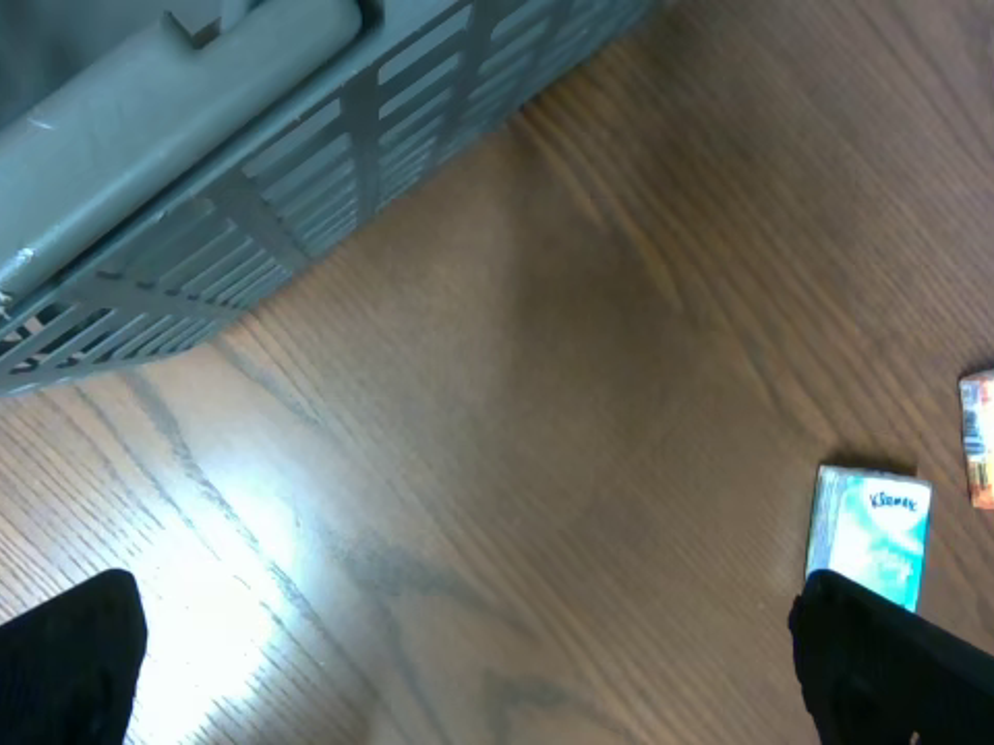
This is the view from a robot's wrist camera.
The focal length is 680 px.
Is the gap between the fingertips and the pale green packet smaller than 0.19 meters? (Y/N)
Answer:
N.
Is the gap between the fingertips and the grey basket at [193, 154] smaller than 0.2 meters? (Y/N)
Answer:
Y.
